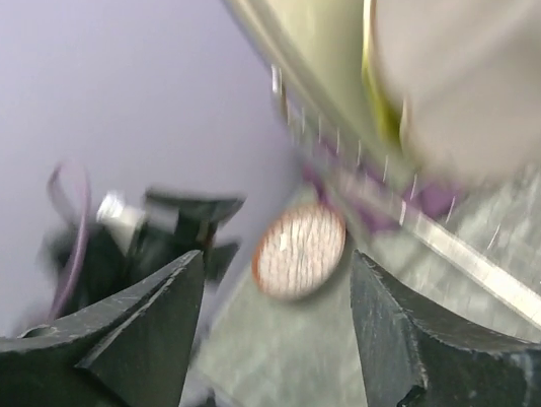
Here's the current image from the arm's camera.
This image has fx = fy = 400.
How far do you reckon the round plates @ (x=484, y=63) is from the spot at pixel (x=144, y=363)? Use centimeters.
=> approx. 23.3 cm
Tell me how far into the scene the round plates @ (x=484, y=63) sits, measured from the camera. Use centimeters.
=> approx. 22.4 cm
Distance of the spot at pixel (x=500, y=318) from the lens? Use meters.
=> approx. 0.525 m
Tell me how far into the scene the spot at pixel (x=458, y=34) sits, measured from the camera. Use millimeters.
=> approx. 212 mm
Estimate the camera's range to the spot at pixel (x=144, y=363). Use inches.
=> approx. 3.6 in
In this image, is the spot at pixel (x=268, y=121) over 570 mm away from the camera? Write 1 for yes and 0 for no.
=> 1
